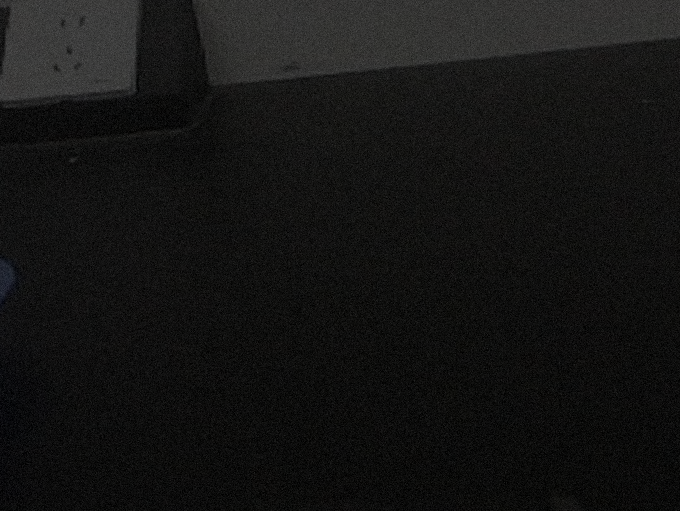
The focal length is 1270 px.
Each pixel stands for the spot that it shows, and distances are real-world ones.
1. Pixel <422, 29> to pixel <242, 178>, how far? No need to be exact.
Around 22 cm.
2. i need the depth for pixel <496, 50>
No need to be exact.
The depth is 87 cm.
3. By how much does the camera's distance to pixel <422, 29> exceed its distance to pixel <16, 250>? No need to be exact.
Something like 21 cm.
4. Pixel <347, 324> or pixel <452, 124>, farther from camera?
I'd go with pixel <452, 124>.
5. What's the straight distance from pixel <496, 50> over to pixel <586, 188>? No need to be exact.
Around 26 cm, point to point.
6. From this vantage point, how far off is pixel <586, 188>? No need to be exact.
The camera is 64 cm from pixel <586, 188>.
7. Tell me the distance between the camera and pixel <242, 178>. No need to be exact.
Roughly 72 cm from the viewpoint.
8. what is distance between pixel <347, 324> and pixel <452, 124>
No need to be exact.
Estimated: 25 cm.
